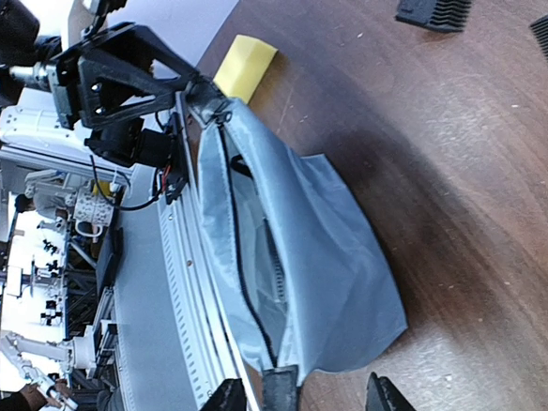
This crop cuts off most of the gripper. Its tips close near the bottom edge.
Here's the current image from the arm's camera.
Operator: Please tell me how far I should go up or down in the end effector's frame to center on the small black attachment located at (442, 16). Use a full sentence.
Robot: The up/down move of the end effector in its own frame that lines it up with the small black attachment located at (442, 16) is 153 millimeters up.
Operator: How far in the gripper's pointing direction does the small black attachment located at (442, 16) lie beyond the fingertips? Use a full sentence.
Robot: Ignoring sideways offset, the small black attachment located at (442, 16) is ahead of the fingertips along the approach axis by 170 millimeters.
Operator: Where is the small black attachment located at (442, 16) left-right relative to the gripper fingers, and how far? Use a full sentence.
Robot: To be in line with the small black attachment located at (442, 16), the fingertips should slide 104 millimeters to the right.
